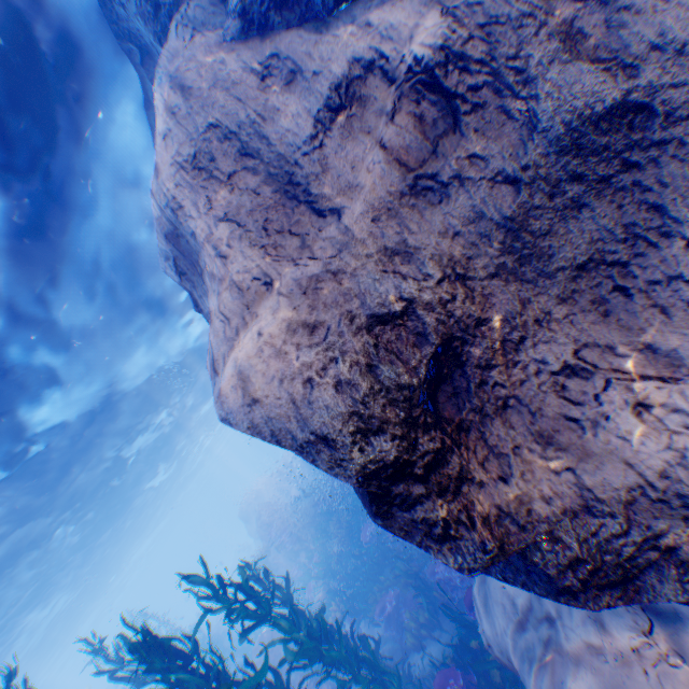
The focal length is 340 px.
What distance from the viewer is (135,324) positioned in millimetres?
12062

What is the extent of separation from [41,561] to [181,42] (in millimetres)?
23038

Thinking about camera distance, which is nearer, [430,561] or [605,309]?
[605,309]

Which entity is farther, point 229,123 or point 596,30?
point 229,123

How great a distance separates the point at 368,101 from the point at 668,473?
4.02 metres

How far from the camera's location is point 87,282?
8.84 m

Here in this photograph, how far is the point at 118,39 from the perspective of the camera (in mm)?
5988

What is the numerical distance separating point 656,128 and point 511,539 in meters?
3.31

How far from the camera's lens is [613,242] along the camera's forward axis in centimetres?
287

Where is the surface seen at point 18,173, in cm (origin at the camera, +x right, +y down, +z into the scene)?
(-557, -292, 589)

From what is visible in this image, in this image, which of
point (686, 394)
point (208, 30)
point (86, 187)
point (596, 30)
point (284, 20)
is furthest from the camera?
point (86, 187)

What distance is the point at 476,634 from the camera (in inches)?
302

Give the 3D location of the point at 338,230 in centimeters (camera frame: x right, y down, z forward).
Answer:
(-6, -111, 338)

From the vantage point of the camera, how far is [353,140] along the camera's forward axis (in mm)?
3535

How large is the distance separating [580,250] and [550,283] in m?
0.35

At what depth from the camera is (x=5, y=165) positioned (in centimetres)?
564

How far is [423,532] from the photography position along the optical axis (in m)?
2.60

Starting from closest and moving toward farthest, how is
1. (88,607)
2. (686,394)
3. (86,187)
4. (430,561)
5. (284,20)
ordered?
(686,394) → (284,20) → (86,187) → (430,561) → (88,607)

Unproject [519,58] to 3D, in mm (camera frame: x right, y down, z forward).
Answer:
(1464, -2392, 2883)

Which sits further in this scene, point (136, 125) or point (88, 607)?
point (88, 607)

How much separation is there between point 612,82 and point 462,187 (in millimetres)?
1264

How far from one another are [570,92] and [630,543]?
347 centimetres

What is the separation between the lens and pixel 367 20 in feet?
11.4
